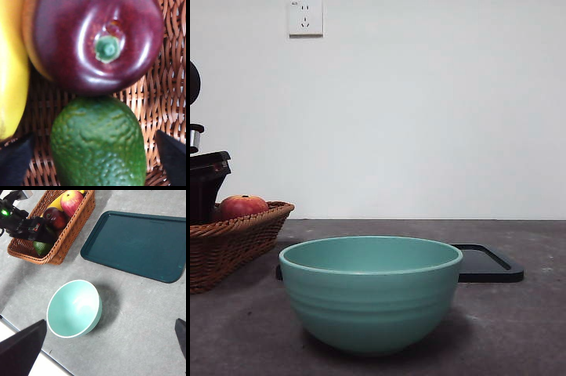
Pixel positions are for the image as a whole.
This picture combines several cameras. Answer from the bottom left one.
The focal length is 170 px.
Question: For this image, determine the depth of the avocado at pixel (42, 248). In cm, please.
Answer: 48cm

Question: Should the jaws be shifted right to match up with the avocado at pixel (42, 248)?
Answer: No

